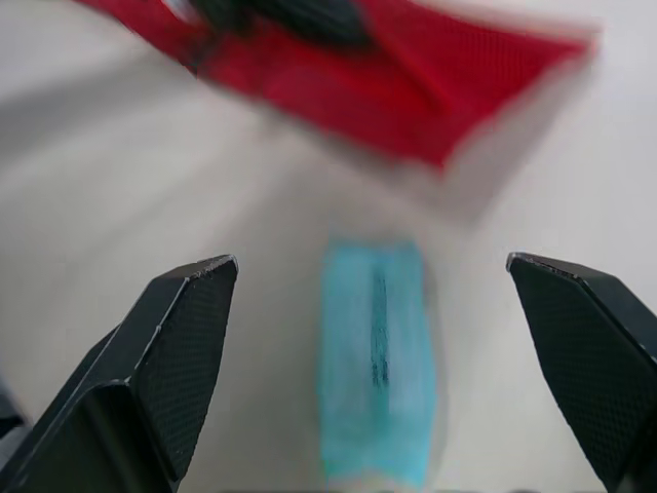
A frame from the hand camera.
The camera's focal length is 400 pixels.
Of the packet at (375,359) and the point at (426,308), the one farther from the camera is the point at (426,308).
